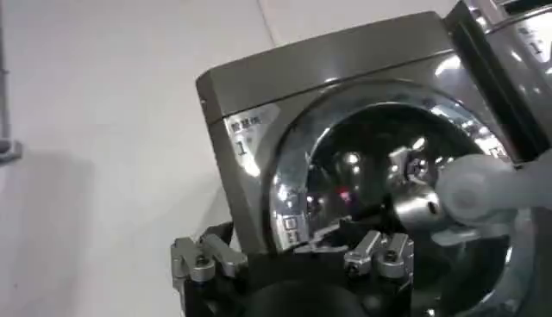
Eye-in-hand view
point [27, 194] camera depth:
1.5 meters
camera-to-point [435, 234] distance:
0.4 meters
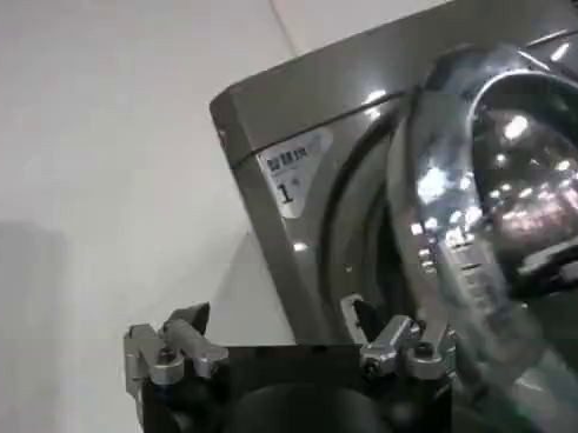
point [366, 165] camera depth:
0.6 meters
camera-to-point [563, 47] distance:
0.7 meters
